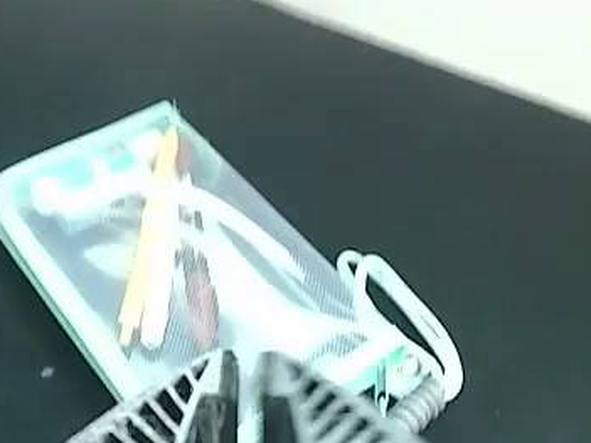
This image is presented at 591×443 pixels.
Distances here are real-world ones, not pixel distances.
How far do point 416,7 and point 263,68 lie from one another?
121mm

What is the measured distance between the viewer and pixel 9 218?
0.372 meters

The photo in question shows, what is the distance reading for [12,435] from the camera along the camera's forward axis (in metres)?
0.318

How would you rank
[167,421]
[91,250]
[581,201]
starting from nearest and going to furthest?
1. [167,421]
2. [91,250]
3. [581,201]

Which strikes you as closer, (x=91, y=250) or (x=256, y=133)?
(x=91, y=250)

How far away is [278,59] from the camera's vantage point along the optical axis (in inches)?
21.11

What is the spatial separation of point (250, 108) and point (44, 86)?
13.3 centimetres

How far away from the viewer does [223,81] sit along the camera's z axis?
1.683 ft

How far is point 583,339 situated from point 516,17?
0.242 m

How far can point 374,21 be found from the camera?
57.4 centimetres

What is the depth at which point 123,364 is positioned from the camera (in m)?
0.319

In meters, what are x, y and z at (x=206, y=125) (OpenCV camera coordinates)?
(-0.056, -0.060, 0.478)

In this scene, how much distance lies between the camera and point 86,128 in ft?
1.525

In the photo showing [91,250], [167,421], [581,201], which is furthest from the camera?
[581,201]

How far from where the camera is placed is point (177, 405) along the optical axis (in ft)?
0.387

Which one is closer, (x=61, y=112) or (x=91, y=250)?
(x=91, y=250)

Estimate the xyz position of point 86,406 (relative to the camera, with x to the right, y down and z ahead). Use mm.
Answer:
(-92, 82, 331)

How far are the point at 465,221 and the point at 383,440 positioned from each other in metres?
0.349

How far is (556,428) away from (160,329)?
188 millimetres

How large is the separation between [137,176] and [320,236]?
10.4 centimetres

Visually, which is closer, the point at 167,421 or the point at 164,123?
the point at 167,421

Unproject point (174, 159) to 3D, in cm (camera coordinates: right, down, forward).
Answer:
(-6.6, -3.4, 41.5)

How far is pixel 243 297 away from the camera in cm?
34.9
